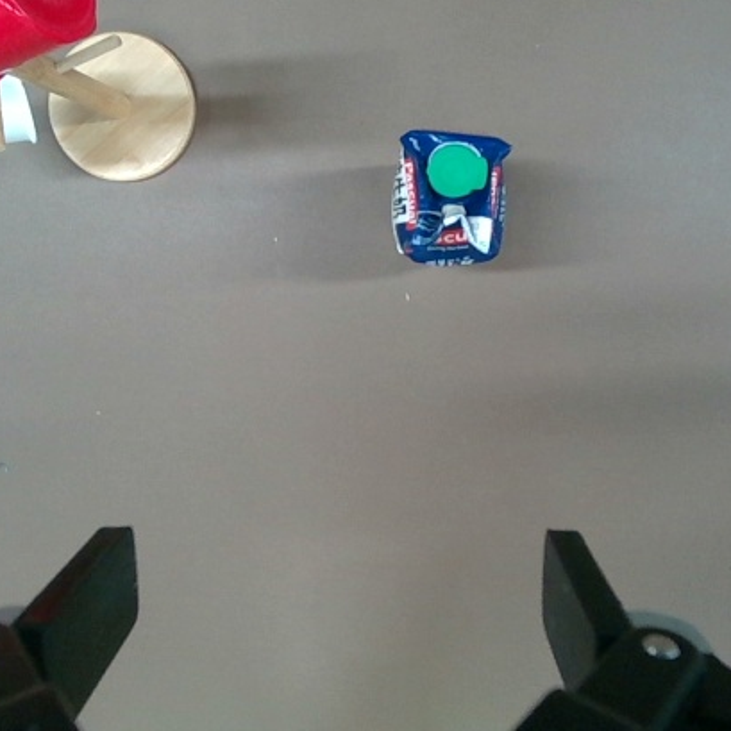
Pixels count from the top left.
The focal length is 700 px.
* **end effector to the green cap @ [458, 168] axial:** 259 mm
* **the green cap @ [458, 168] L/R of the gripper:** right
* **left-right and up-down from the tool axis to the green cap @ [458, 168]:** right: 55 mm; up: 124 mm
